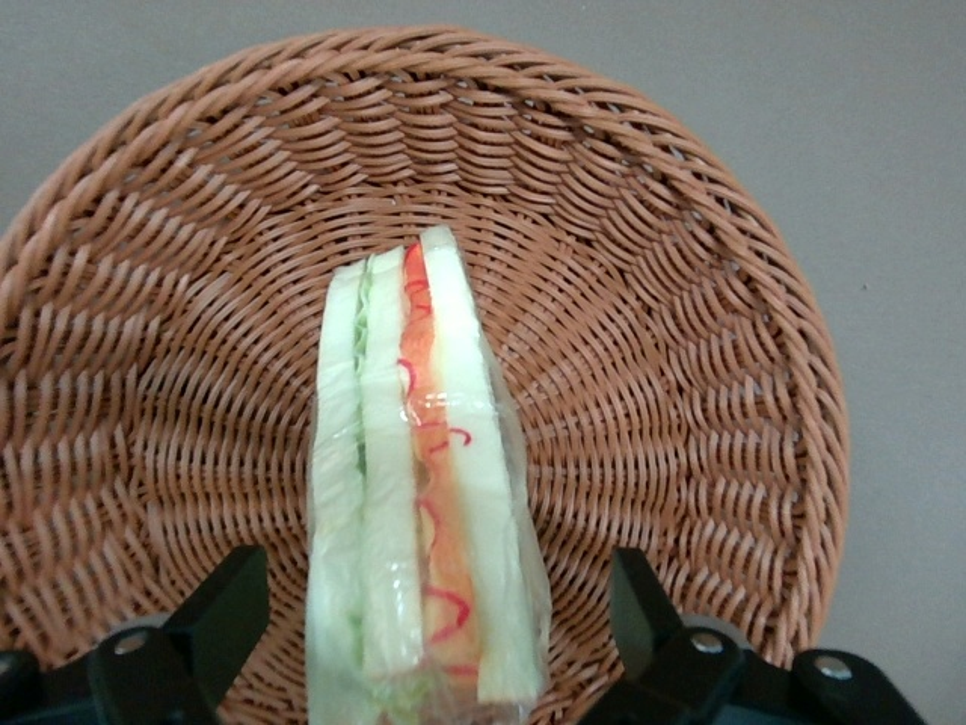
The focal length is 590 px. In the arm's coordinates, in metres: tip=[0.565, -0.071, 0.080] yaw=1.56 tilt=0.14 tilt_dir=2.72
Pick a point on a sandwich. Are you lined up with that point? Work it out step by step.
Sandwich: pixel (423, 484)
Going straight down, the gripper lands at: (443, 557)
Gap right in the image ~ -0.004 m
Gap up in the image ~ 0.027 m
Image right, in the arm's axes = (cos(yaw), sin(yaw)) = (cos(1.56), sin(1.56)) = (0.011, 1.000)
Image up, in the arm's axes = (-sin(yaw), cos(yaw)) = (-1.000, 0.011)
Move = gap right * image right + gap up * image up = -0.004 * (0.011, 1.000) + 0.027 * (-1.000, 0.011) = (-0.027, -0.004) m
Target = tip + move = (0.565, -0.071) + (-0.027, -0.004) = (0.538, -0.075) m
Distance to move = sqrt((-0.027)**2 + (-0.004)**2) = 0.027 m
Lined up (within 0.02 m)? 0.027 >= 0.02, so no
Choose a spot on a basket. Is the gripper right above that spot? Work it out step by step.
Basket: pixel (679, 378)
Going straight down, the gripper lands at: (443, 557)
Gap right in the image ~ 0.092 m
Gap up in the image ~ 0.046 m
Image right, in the arm's axes = (cos(yaw), sin(yaw)) = (cos(1.56), sin(1.56)) = (0.011, 1.000)
Image up, in the arm's axes = (-sin(yaw), cos(yaw)) = (-1.000, 0.011)
Move = gap right * image right + gap up * image up = 0.092 * (0.011, 1.000) + 0.046 * (-1.000, 0.011) = (-0.045, 0.093) m
Target = tip + move = (0.565, -0.071) + (-0.045, 0.093) = (0.520, 0.022) m
Distance to move = sqrt((-0.045)**2 + 0.093**2) = 0.103 m
Lined up (within 0.02 m)? 0.103 >= 0.02, so no
